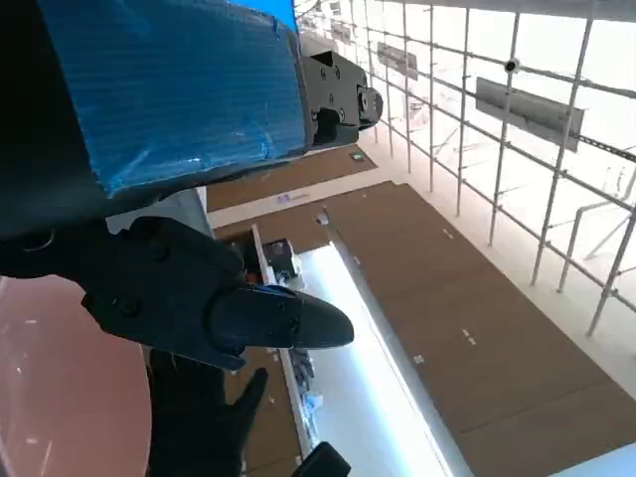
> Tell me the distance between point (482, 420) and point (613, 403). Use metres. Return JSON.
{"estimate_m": 0.66}
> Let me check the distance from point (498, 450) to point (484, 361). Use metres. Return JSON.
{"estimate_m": 0.48}
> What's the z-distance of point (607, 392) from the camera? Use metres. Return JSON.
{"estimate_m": 1.98}
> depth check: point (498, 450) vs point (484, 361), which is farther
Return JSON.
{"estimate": "point (484, 361)"}
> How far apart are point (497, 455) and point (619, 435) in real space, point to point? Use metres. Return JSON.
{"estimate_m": 0.58}
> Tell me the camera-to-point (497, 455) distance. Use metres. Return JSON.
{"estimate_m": 1.81}
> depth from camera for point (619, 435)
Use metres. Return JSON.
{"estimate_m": 1.82}
